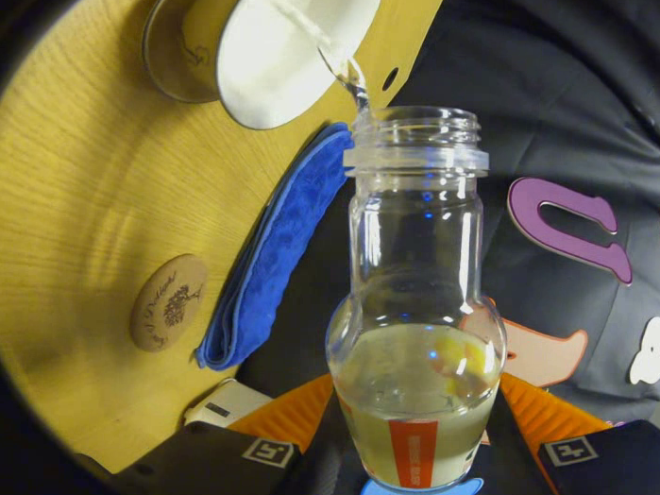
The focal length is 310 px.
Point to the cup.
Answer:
(280,30)

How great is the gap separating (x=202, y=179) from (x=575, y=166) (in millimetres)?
699

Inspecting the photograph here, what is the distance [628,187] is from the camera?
18.76 inches

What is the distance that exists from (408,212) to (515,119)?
61.3 cm

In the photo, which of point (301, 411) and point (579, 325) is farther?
point (579, 325)

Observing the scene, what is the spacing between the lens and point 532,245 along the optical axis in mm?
486

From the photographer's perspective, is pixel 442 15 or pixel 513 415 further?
pixel 442 15

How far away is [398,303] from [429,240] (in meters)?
0.023

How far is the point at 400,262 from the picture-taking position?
83mm

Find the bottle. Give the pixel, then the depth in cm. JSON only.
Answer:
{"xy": [414, 305], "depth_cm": 8.3}

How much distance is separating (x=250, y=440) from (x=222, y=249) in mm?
265

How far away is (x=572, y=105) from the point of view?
1.462ft

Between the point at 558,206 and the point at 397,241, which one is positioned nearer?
the point at 397,241

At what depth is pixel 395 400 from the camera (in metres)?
0.081

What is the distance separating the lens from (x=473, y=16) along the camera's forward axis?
0.433 meters

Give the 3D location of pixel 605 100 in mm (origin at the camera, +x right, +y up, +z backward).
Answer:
(631, 421, -416)

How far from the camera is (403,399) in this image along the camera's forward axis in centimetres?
8.0

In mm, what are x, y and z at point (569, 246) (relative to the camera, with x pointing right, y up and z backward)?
(482, -1, -473)

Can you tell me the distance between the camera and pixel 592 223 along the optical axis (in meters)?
0.477
